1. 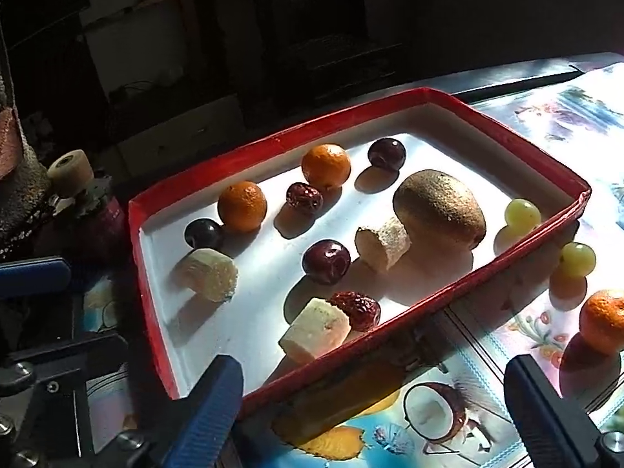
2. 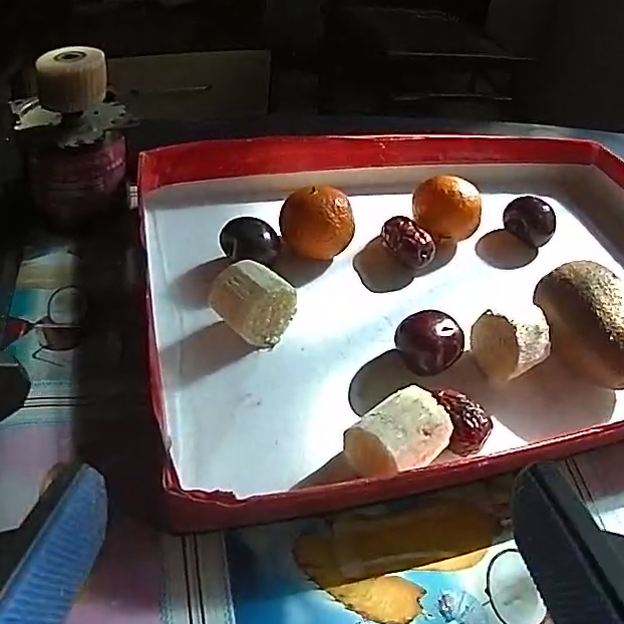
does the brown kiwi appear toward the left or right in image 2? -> Right.
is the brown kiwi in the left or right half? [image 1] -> Right.
